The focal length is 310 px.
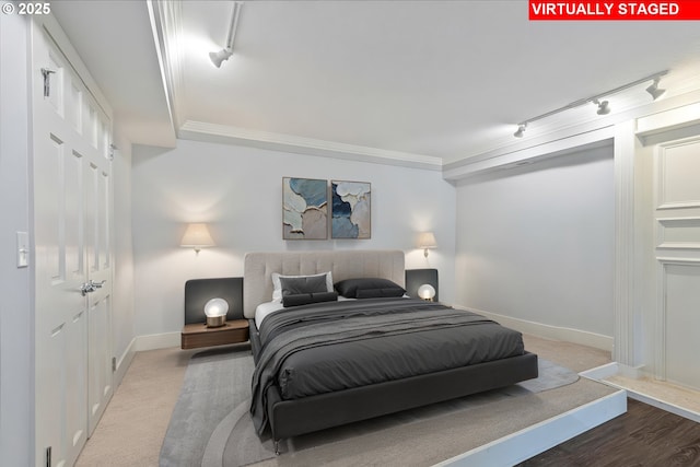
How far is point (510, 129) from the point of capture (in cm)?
393

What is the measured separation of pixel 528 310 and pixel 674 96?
278 centimetres

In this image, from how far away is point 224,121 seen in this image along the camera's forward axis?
3619mm

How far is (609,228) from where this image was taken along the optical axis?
3.50 m

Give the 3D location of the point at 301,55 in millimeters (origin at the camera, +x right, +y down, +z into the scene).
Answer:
(-359, -1314, 2312)

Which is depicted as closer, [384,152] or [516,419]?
[516,419]

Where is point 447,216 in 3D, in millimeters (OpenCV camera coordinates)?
(1717, -307, 5504)

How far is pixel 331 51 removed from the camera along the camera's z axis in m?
2.27

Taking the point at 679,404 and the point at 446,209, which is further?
the point at 446,209

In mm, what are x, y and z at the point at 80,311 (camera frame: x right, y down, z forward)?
(-1632, 470, 1898)

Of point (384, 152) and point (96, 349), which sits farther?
point (384, 152)

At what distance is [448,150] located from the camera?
4797 mm

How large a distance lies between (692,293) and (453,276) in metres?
3.04

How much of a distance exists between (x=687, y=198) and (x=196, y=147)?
5.04 metres

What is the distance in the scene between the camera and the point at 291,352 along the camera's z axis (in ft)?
6.86

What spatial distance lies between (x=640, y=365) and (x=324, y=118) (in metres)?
4.05

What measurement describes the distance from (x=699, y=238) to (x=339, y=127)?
3588 mm

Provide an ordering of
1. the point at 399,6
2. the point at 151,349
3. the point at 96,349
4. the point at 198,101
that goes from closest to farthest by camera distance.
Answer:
the point at 399,6 < the point at 96,349 < the point at 198,101 < the point at 151,349

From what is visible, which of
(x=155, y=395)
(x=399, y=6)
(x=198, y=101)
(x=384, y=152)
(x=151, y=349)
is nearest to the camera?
(x=399, y=6)

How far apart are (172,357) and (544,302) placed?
458 centimetres

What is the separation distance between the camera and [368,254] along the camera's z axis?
4.60 metres

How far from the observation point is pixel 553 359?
3.31 m

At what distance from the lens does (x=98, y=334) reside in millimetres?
2258
